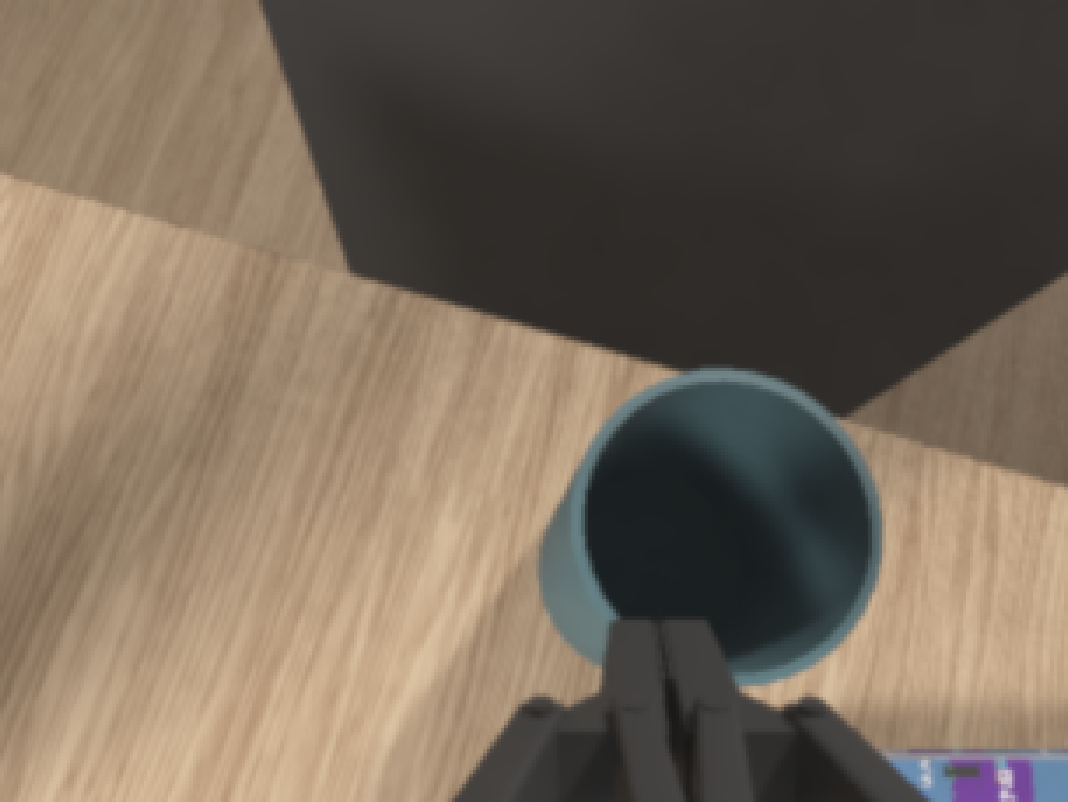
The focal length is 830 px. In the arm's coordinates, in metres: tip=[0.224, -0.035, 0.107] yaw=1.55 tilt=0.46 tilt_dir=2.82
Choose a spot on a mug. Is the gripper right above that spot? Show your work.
Mug: at (719, 523)
Spot straight below the gripper: (582, 660)
Error right in the image ≈ 0.050 m
Error up in the image ≈ 0.050 m
Image right, in the arm's axes = (cos(yaw), sin(yaw)) = (cos(1.55), sin(1.55)) = (0.021, 1.000)
Image up, in the arm's axes = (-sin(yaw), cos(yaw)) = (-1.000, 0.021)
Move = error right · image right + error up · image up = 0.050 · (0.021, 1.000) + 0.050 · (-1.000, 0.021) = (-0.049, 0.051) m
Goal = tip + move = (0.224, -0.035) + (-0.049, 0.051) = (0.175, 0.016) m
Length of the move = √((-0.049)² + 0.051²) = 0.071 m
Lined up (within 0.02 m)? 0.071 ≥ 0.02, so no
